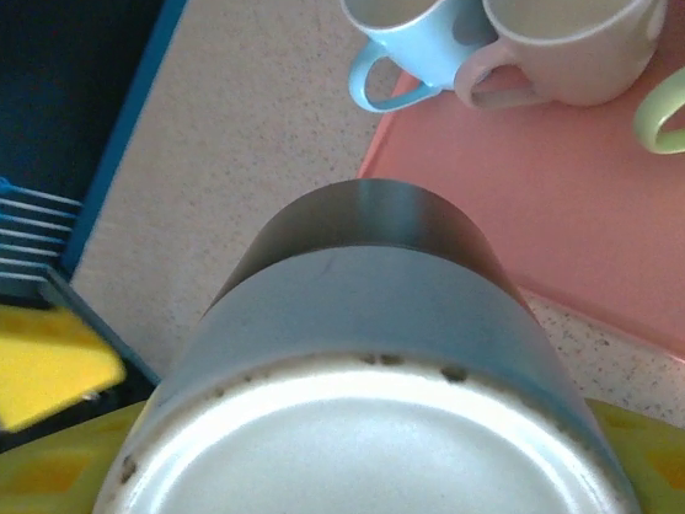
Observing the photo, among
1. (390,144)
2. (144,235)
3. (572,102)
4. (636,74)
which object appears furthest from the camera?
(144,235)

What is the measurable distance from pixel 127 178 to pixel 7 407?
16.50 inches

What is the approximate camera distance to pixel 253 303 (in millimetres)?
75

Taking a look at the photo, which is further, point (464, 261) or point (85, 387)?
point (85, 387)

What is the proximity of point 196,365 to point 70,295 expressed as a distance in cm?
61.2

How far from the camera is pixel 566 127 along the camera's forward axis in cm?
29.9

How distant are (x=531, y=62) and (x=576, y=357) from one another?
0.553ft

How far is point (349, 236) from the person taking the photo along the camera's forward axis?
8.8 centimetres

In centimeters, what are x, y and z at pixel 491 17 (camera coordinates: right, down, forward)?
(7.3, -11.7, 23.0)

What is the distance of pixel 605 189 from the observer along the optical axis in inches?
11.06

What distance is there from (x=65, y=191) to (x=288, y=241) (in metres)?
0.63

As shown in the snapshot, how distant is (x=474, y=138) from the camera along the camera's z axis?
1.093 feet

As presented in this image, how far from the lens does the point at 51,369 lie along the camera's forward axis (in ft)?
0.64

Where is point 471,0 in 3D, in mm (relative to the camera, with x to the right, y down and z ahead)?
(70, -140, 257)

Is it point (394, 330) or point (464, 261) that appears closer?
point (394, 330)

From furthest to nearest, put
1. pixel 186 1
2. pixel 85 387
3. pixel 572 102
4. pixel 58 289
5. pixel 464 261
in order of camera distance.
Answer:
pixel 58 289
pixel 186 1
pixel 572 102
pixel 85 387
pixel 464 261

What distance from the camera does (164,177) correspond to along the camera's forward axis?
0.53m

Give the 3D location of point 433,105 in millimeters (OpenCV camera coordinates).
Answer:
(68, -113, 355)

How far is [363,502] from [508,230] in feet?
0.90

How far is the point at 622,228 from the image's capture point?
273mm

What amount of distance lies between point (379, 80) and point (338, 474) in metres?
0.37

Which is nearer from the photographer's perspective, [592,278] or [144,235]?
[592,278]

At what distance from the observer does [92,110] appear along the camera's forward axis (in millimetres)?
601
